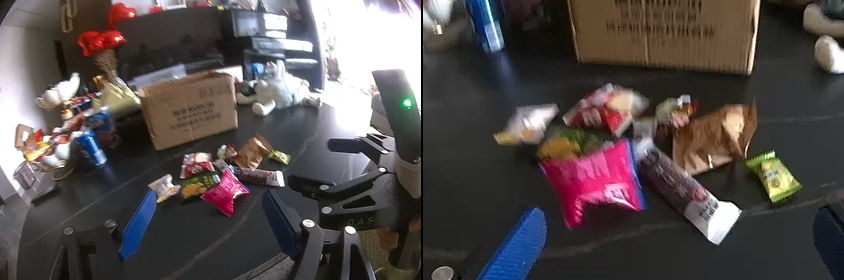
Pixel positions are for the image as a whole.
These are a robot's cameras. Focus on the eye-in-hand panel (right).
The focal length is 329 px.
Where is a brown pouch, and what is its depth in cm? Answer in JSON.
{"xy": [718, 138], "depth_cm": 27.0}
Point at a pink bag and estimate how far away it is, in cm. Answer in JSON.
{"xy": [595, 180], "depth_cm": 23.8}
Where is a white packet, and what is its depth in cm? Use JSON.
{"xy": [528, 123], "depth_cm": 29.8}
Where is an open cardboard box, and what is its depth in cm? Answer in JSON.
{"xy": [667, 2], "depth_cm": 35.7}
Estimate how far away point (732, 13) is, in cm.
35.1
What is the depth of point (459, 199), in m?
0.250
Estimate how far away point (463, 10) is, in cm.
46.6
